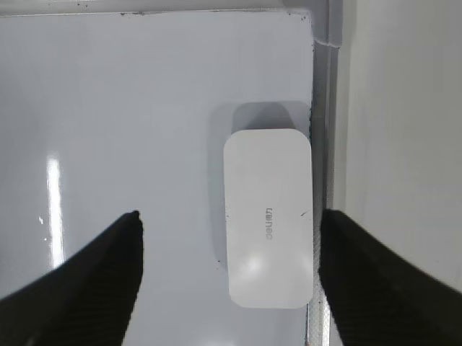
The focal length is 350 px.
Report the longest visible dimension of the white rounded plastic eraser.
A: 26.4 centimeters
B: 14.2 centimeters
B
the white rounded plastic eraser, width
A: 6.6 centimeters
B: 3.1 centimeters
A
